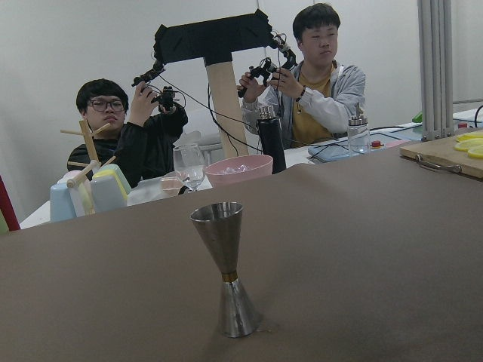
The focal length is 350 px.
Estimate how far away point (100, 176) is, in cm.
86.4
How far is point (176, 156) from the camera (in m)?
0.84
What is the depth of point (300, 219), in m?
0.54
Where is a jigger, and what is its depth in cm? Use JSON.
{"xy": [216, 222], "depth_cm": 28.9}
